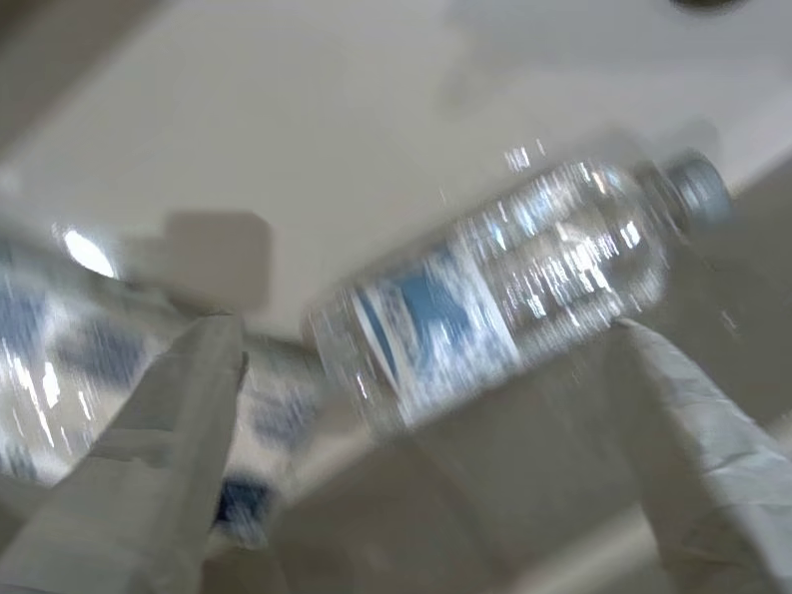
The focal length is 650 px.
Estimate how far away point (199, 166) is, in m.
0.314
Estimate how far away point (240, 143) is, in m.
0.312
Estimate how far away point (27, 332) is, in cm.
29.7
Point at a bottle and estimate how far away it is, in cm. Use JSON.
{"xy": [548, 266], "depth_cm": 29.1}
